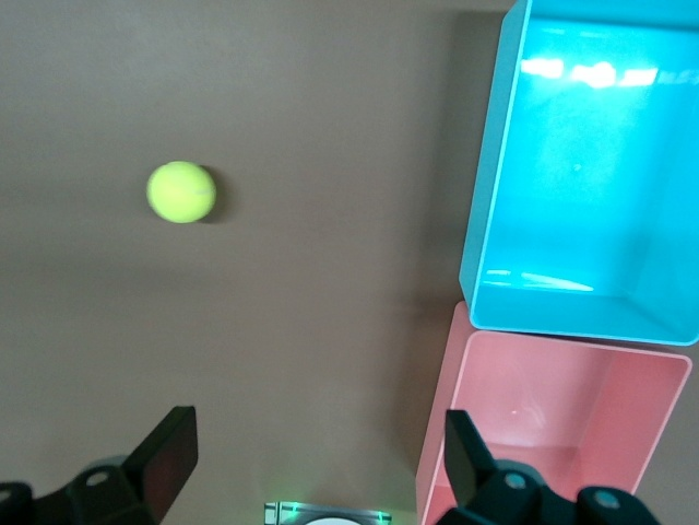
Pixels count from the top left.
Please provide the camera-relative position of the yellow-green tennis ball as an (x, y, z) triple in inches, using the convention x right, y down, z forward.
(-7.2, -3.0, 17.6)
